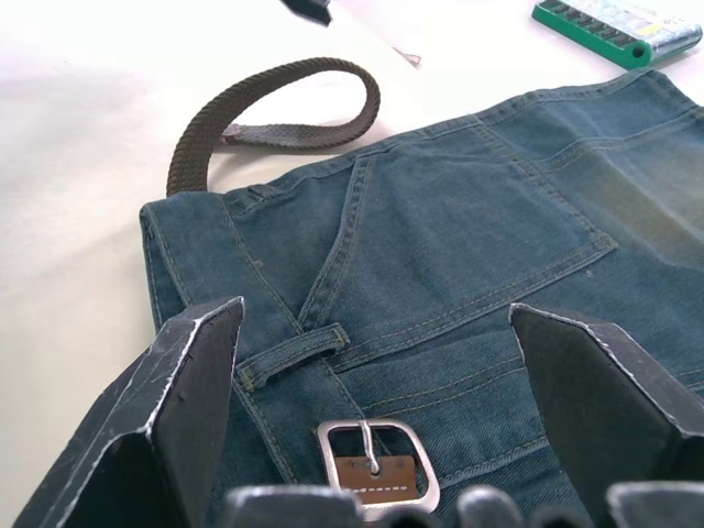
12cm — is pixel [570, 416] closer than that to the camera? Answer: yes
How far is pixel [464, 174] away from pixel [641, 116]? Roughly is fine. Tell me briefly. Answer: 19cm
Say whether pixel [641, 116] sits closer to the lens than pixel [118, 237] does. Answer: no
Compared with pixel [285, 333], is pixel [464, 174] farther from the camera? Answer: yes
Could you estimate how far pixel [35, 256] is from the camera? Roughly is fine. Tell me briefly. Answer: Close to 23cm.
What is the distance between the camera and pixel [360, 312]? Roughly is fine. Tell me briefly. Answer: The camera is 22cm from pixel [360, 312].
